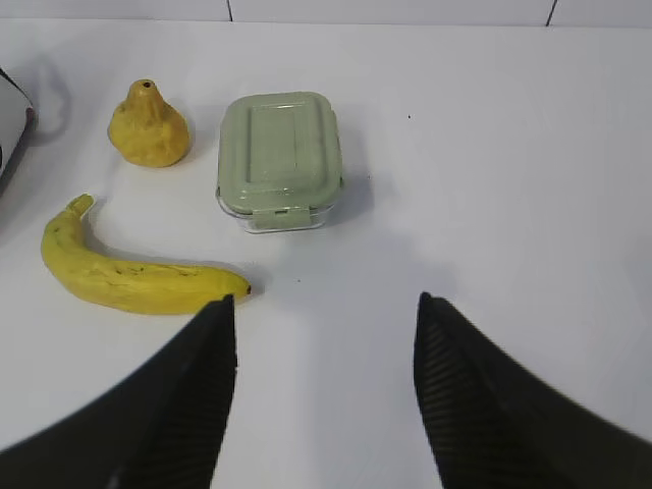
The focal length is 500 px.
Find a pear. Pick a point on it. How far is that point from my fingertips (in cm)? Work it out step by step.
Where the fingertips would meet: at (323, 330), depth ≈ 12.1 cm
Pear: at (148, 131), depth ≈ 46.7 cm
Forward = object depth − fingertip depth = 46.7 − 12.1 = 34.6 cm
Right of the fingertips ≈ -16.6 cm
Down from the fingertips ≈ -11.3 cm
Distance = √(forward² + right² + down²) = √(34.6² + (-16.6)² + (-11.3)²) = 40.0 cm
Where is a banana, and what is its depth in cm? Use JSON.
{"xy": [144, 287], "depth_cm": 38.8}
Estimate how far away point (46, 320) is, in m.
0.413
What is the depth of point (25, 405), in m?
0.374
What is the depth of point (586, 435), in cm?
6.7
